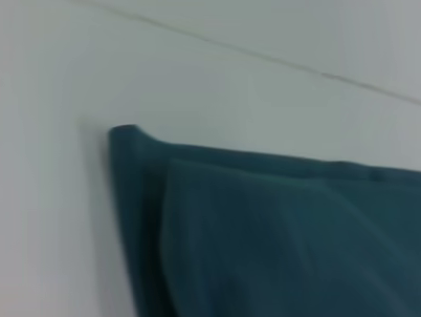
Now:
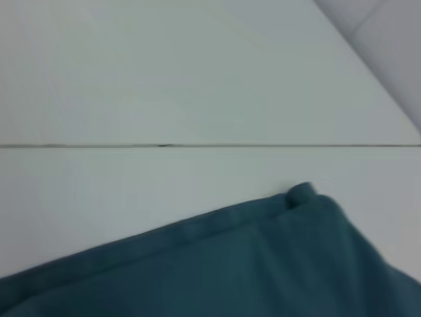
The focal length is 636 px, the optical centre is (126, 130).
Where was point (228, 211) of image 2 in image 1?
out of view
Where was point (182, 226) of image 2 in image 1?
out of view
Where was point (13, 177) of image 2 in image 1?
[333, 102]
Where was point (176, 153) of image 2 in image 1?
out of view
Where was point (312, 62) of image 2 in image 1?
out of view
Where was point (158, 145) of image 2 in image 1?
out of view
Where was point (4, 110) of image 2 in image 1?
[323, 41]
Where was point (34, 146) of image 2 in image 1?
[350, 80]
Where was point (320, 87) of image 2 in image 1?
out of view
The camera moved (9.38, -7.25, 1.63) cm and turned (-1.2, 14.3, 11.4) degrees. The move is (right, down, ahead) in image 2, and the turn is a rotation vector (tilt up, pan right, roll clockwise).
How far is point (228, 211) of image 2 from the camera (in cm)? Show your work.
In image 1: out of view, so can't triangulate
Depth by eye ≈ 50.1 cm
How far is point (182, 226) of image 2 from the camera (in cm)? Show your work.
In image 1: out of view, so can't triangulate
Depth by eye ≈ 46.1 cm
